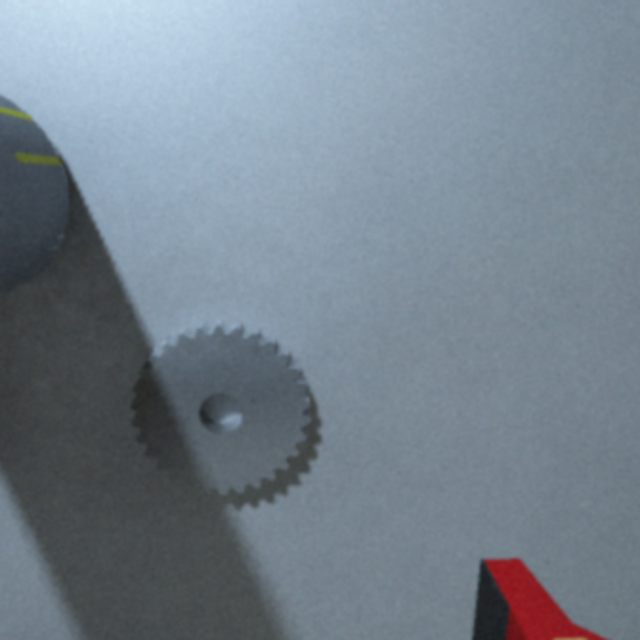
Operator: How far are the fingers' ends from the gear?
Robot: About 5.2 centimeters
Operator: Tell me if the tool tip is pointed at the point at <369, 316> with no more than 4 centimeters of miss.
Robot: No
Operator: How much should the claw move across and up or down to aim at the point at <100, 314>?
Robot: Left 3.7 centimeters, up 5.3 centimeters
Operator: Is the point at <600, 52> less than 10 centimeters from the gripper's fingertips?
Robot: No
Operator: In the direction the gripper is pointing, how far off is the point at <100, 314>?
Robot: About 5.7 centimeters
